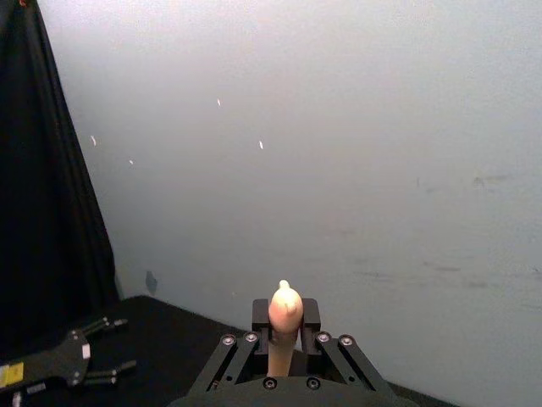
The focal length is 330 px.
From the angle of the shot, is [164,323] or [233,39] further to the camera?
[164,323]

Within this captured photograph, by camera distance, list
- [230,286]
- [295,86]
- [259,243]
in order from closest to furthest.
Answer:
[295,86], [259,243], [230,286]

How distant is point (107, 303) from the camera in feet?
3.368

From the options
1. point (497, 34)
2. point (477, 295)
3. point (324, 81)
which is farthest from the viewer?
point (324, 81)

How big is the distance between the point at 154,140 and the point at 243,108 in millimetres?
282

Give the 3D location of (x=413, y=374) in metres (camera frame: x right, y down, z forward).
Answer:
(0.199, 0.235, 0.456)

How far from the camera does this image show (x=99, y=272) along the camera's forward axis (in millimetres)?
1009

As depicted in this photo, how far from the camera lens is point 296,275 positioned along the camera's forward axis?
0.553 metres

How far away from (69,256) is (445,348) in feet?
3.291

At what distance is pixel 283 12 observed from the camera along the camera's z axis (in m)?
0.454

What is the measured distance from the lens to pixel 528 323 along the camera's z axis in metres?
0.353

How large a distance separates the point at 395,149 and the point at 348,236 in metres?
0.138

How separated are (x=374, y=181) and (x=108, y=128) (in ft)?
2.341

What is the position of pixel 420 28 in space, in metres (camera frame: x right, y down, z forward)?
(0.161, -0.187, 0.352)

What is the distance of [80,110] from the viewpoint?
93.5 cm

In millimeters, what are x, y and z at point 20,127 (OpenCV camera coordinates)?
(-685, -210, 911)

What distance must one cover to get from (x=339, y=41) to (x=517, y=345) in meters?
0.408

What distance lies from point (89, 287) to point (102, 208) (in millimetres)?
239

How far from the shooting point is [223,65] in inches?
21.55

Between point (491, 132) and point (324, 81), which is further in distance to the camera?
point (324, 81)

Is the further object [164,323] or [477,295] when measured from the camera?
[164,323]

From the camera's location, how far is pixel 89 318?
852 millimetres

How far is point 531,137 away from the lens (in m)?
0.315
